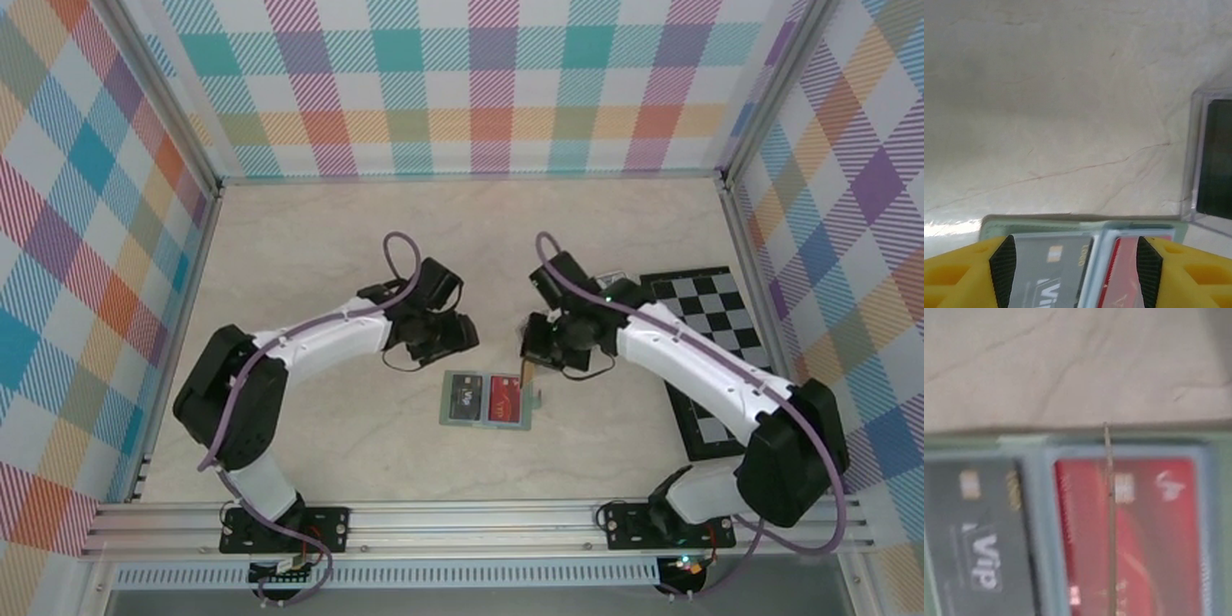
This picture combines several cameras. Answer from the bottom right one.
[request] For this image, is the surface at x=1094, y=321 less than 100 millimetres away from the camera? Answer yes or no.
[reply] no
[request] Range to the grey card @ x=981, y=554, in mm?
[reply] 246 millimetres
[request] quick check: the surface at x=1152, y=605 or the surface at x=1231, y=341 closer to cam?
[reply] the surface at x=1231, y=341
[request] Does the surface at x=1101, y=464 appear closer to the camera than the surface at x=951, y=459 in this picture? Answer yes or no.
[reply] yes
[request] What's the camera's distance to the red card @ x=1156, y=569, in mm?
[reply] 214 millimetres
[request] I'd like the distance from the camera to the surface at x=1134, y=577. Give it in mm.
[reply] 218 millimetres
